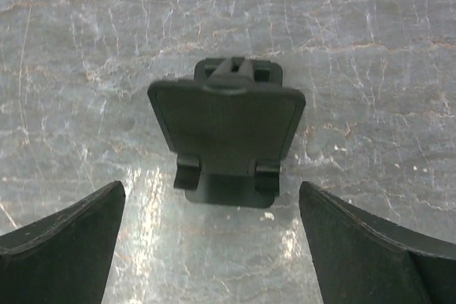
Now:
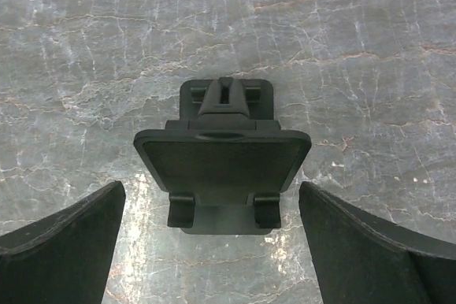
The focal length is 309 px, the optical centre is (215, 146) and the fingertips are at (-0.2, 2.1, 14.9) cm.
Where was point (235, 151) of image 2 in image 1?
[237, 107]
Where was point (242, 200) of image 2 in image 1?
[244, 167]
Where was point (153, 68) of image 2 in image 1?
[172, 48]
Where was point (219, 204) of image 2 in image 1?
[223, 172]
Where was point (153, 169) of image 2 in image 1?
[163, 125]
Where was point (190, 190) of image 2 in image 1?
[197, 152]
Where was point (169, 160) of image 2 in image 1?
[178, 113]
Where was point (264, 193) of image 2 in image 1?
[264, 160]
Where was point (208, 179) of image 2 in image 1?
[212, 138]
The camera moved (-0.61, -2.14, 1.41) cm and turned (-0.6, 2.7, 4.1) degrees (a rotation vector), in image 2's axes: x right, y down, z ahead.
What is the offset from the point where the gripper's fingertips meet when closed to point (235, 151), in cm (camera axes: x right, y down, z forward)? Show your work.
Same point in image 1: (237, 107)
Lens distortion: small
With the camera's turn undone = (237, 107) rotated by (0.6, -2.7, -4.1) degrees = (219, 103)
Shift in y = 103 - 151 = -48 px
Pixels from centre = 103 - 146 = -43 px
Depth = (focal length * move down - pixels from centre * move ahead) / shift = (309 * (-2.14) - (-43) * 1.41) / (-48) = (-661.26 - (-60.63)) / (-48) = -600.63 / (-48) = 12.5 cm
Right of the camera = (x - centre x) * depth / focal length = (235 - 215) * 12.5 / 309 = 0.8 cm
Down from the camera = (y - centre y) * depth / focal length = (151 - 146) * 12.5 / 309 = 0.2 cm
From the fingertips = (right, down, depth) - fingertips = (0.8, 0.2, 12.5) - (-0.2, 2.1, 14.9) = (1.0, -1.9, -2.4) cm
Between the fingers? no
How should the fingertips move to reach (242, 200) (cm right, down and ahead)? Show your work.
Same point in image 1: (244, 167)
Lens distortion: small
With the camera's turn undone = (244, 167) rotated by (0.6, -2.7, -4.1) degrees = (231, 162)
Shift in y = 162 - 200 = -38 px
Pixels from centre = 162 - 146 = 16 px
Depth = (focal length * move down - pixels from centre * move ahead) / shift = (309 * (-2.14) - 16 * 1.41) / (-38) = (-661.26 - 22.56) / (-38) = -683.82 / (-38) = 18.0 cm
Right of the camera = (x - centre x) * depth / focal length = (242 - 215) * 18.0 / 309 = 1.6 cm
Down from the camera = (y - centre y) * depth / focal length = (200 - 146) * 18.0 / 309 = 3.1 cm
From the fingertips = (right, down, depth) - fingertips = (1.6, 3.1, 18.0) - (-0.2, 2.1, 14.9) = (1.8, 1.0, 3.1) cm
Between the fingers? no
